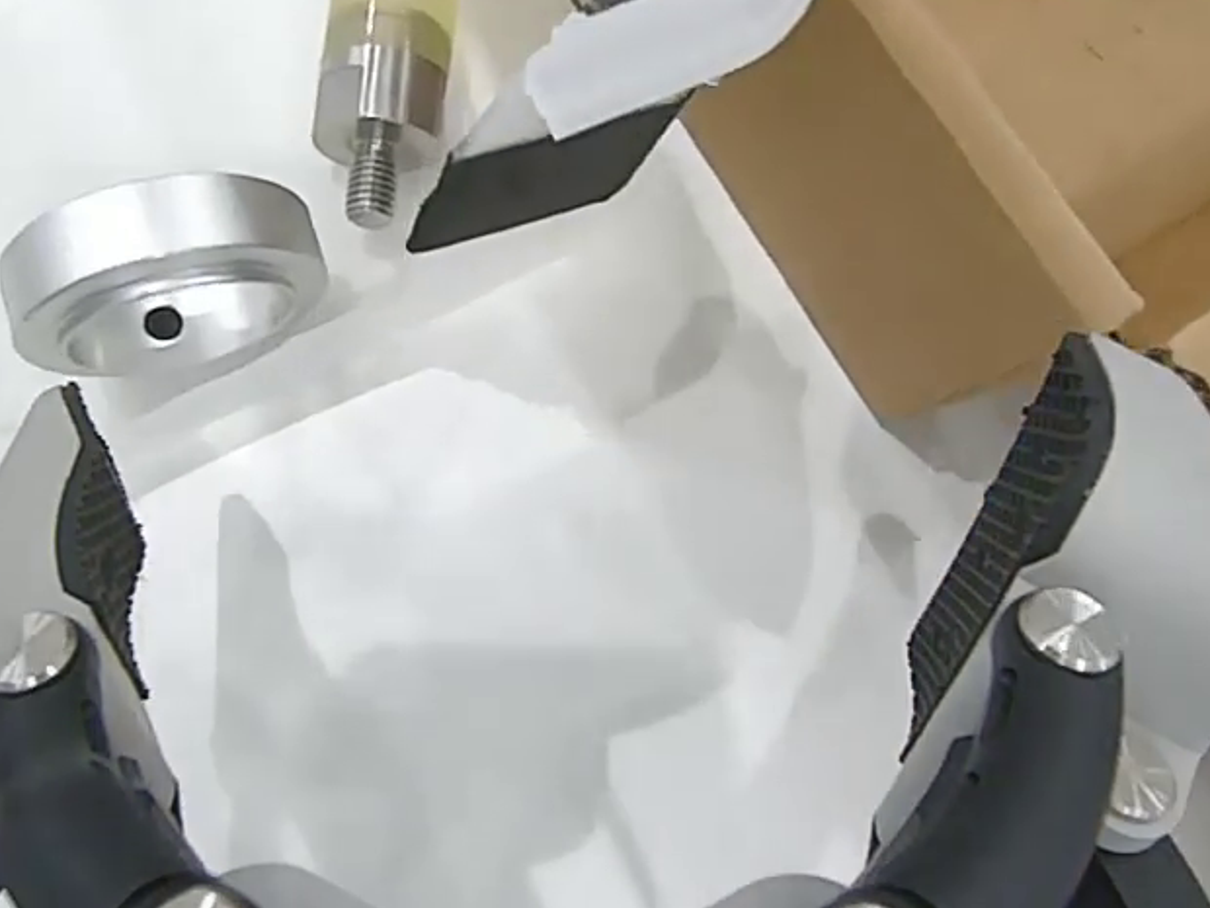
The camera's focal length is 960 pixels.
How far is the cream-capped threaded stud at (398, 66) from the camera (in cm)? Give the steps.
Actual size: about 2.4 cm
Endpoints: (320, 59), (450, 71)
Apparent size = sqrt((450 - 320)^2 + (71 - 59)^2) = 131 px
Depth = focal length * actual size / apparent size = 960 * 2.4 / 131 = 17.6 cm
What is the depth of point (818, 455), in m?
0.184
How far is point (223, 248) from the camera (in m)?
0.145
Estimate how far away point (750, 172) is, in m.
0.183
